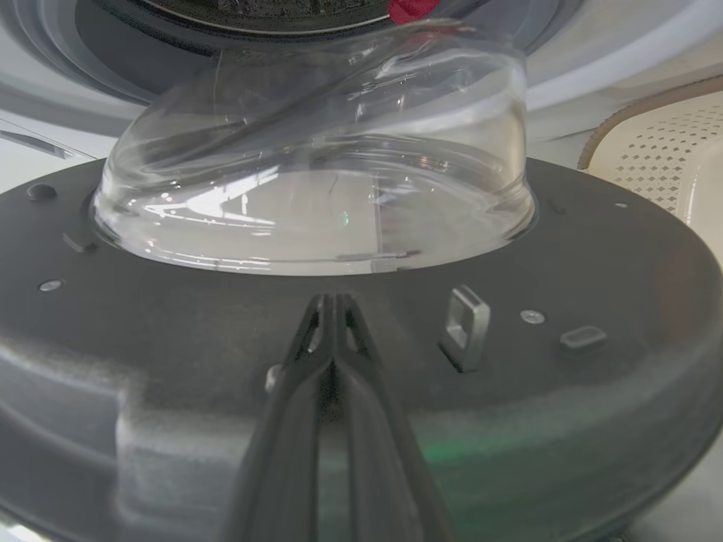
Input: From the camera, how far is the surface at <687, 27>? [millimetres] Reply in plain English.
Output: 223 mm, roughly.
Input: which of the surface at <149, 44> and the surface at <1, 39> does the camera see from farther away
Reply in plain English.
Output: The surface at <149, 44> is the more distant one.
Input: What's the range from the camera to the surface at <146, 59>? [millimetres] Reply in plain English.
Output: That's 272 mm.
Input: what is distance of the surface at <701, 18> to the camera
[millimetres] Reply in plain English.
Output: The surface at <701, 18> sits about 213 mm away.
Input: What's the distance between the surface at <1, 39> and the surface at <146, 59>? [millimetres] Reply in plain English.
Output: About 91 mm apart.
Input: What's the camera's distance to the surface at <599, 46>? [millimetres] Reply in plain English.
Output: The surface at <599, 46> sits about 260 mm away.
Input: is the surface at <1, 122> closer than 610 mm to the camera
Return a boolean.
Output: True
